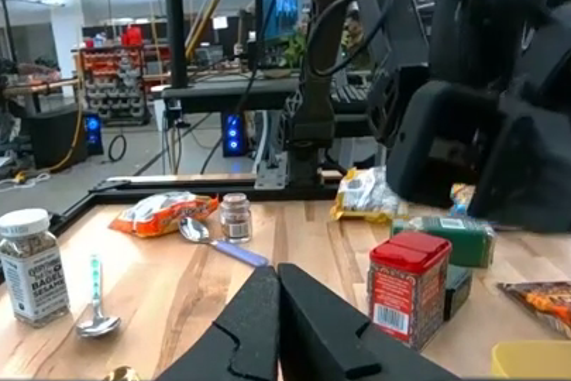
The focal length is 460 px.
Question: Tell me the distance from the viewpoint to the light-blue handle at <243, 254>.
Answer: 0.564 metres.

Question: Check whether the width of the small spice jar at <28, 247> is under 0.04 metres. Answer yes or no.
Answer: No.

Question: Tell me the distance from the camera to the small spice jar at <28, 247>.
Answer: 0.428 metres.

Question: Whats the length of the small spice jar at <28, 247>
Answer: 0.114 metres.

